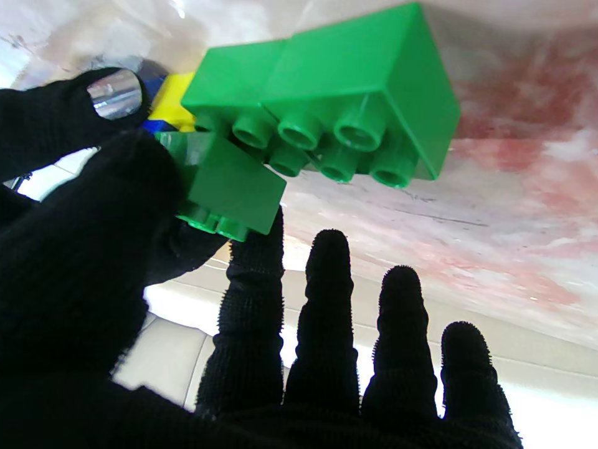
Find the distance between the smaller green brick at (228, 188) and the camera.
10 cm
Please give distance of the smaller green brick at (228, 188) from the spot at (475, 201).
10 cm
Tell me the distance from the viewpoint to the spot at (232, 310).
13 cm
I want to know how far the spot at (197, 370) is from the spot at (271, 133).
51 cm
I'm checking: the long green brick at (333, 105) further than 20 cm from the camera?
No
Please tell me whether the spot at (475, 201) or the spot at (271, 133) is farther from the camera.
The spot at (475, 201)
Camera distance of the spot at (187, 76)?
12 cm
